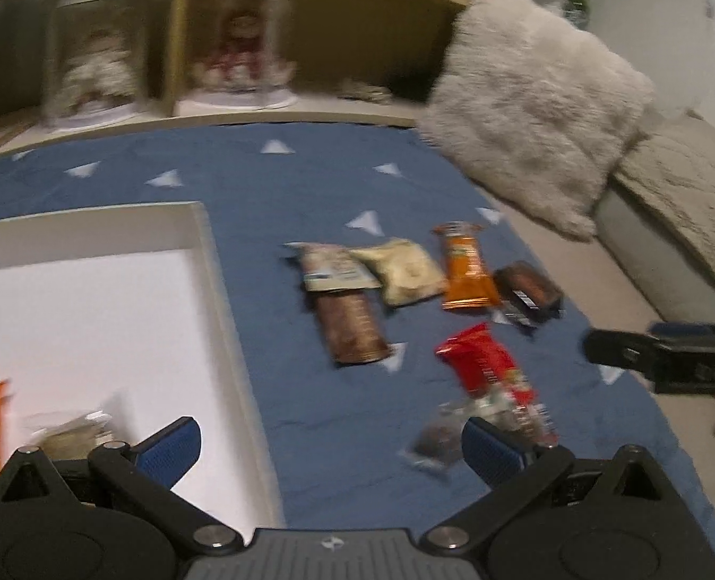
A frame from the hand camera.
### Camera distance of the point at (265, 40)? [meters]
0.477 m or so.

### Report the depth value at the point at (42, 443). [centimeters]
About 14.7 cm.

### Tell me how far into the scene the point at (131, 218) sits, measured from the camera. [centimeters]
About 27.9 cm from the camera.

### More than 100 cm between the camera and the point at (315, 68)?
No

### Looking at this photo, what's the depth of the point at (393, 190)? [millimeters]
Approximately 481 mm.

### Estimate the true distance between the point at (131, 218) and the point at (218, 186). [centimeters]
Just about 12.9 cm.

